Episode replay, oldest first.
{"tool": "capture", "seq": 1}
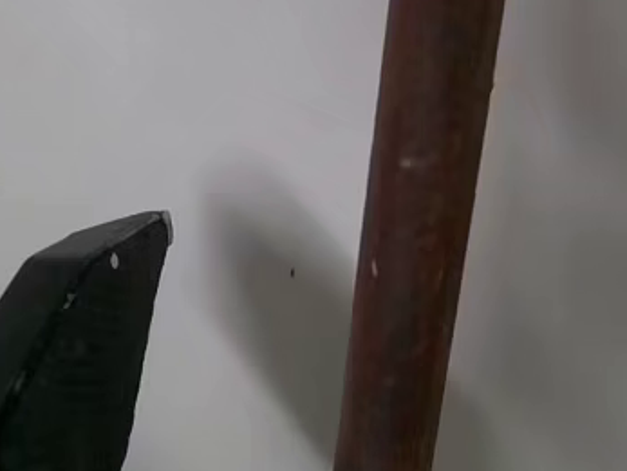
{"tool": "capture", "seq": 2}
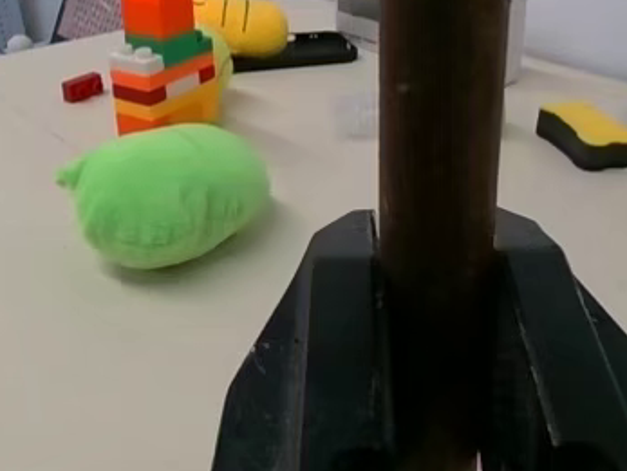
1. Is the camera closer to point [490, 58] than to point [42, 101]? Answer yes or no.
Yes
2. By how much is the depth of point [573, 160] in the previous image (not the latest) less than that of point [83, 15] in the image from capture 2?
98.9cm
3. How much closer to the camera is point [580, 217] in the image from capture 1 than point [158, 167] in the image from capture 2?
22.9cm
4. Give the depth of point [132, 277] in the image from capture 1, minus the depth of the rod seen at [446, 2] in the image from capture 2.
2.4cm
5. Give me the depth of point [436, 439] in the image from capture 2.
About 8.1cm
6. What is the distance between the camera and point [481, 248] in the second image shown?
About 7.3cm
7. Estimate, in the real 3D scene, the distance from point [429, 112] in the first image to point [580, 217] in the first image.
About 4.8cm
